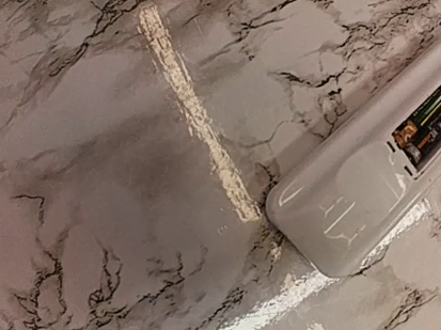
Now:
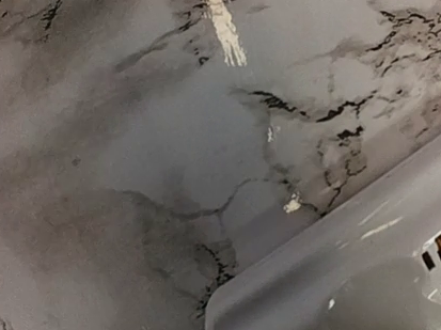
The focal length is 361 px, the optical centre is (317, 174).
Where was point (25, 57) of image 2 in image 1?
[136, 58]
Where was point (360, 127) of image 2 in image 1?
[339, 88]
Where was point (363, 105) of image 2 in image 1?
[339, 76]
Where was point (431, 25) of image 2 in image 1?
[370, 29]
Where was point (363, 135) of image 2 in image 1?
[342, 92]
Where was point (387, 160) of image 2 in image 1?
[357, 106]
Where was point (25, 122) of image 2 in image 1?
[138, 98]
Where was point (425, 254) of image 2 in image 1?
[388, 142]
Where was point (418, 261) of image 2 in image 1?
[384, 146]
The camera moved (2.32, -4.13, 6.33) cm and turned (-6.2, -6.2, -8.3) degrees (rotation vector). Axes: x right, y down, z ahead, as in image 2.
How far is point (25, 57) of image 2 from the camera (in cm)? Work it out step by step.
Same point in image 1: (136, 58)
Lens distortion: too large to triangulate
Depth by eye ~ 6.8 cm
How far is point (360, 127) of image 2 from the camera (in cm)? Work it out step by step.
Same point in image 1: (339, 88)
Lens distortion: small
Corrected for the turn = (339, 88) rotated by (6.2, 6.2, 8.3) degrees = (396, 51)
Disparity in y = 51 - 127 = -76 px
Pixels from centre = 51 - 174 = -123 px
Depth = (focal length * move down - pixels from centre * move ahead) / disparity = (361 * (-4.13) - (-123) * 6.33) / (-76) = (-1490.93 - (-778.59)) / (-76) = -712.34 / (-76) = 9.4 cm
